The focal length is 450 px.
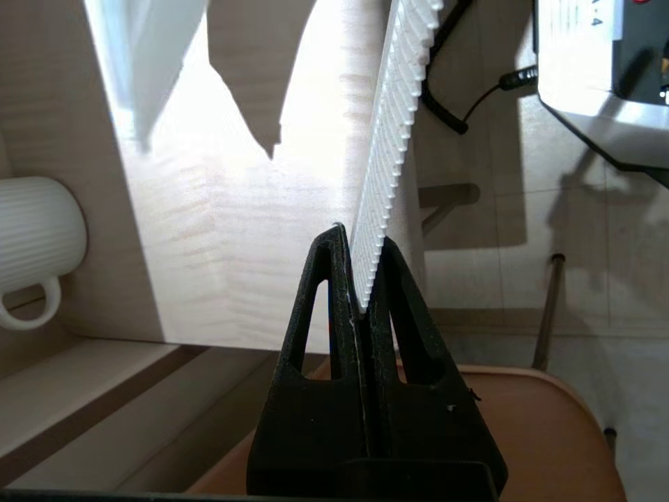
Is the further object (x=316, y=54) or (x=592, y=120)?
(x=592, y=120)

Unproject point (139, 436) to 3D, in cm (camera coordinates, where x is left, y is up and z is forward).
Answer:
(23.5, -22.4, 53.5)

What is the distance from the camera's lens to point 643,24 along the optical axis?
0.63 metres

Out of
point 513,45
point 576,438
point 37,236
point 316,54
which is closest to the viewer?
point 316,54

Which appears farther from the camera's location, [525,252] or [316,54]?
[525,252]

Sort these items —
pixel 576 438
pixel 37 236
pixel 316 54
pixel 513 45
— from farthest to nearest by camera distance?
pixel 513 45 > pixel 576 438 > pixel 37 236 > pixel 316 54

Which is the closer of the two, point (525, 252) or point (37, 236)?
point (37, 236)

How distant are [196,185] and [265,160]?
62 millimetres

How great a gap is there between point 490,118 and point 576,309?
1.481 ft

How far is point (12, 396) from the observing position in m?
0.33

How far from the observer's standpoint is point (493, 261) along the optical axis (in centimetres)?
104.0

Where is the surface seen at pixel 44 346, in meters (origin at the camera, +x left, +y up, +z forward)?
(0.263, -0.087, 0.398)

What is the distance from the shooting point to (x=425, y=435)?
0.08 m

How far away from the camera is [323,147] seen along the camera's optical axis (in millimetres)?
280

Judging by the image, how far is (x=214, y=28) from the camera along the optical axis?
0.952ft

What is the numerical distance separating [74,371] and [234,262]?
0.17m

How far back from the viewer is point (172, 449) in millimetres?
576

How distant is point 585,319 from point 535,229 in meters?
0.23

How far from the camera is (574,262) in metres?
0.98

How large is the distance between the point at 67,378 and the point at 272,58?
0.928 feet

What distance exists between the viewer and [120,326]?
39.8cm

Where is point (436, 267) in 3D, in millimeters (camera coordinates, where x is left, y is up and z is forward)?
(-244, -37, 1091)

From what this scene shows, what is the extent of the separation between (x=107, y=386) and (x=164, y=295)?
0.264 ft
